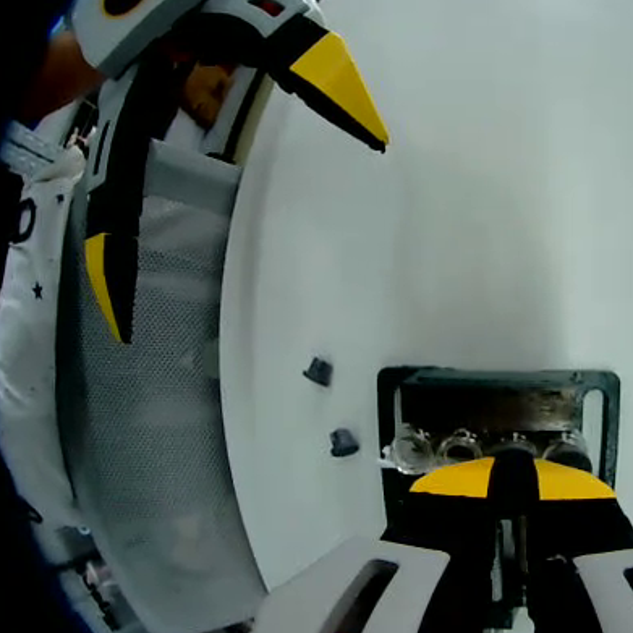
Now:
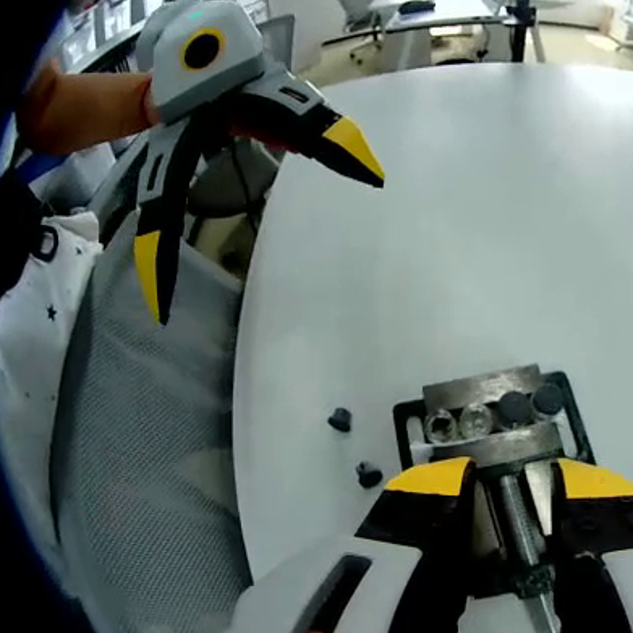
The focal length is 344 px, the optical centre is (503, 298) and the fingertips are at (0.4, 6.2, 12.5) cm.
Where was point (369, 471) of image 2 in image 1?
[348, 444]
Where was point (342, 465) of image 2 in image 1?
[318, 425]
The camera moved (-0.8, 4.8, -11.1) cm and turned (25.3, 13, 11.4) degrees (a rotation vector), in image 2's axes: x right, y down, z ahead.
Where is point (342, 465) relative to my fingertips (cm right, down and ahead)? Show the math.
Same point in image 1: (318, 425)
Lens distortion: large, but it has little effect on this depth
With the camera's turn undone = (318, 425) rotated by (-25.3, -13, -11.4) degrees = (155, 788)
Parallax in y = 788 - 465 = 323 px
Pixels from centre = 788 - 298 = 490 px
Depth = (focal length * move down - pixels from centre * move ahead) / parallax = (344 * 4.8 - 490 * (-11.1)) / 323 = (1651.2 - (-5439)) / 323 = 7090.2 / 323 = 22.0 cm
Right of the camera ≈ -12.3 cm
Down from the camera ≈ 12.8 cm
Offset = (right, down, depth) - fingertips = (-12.3, 12.8, 22.0) - (0.4, 6.2, 12.5) = (-12.7, 6.6, 9.5) cm
Between the fingers? no
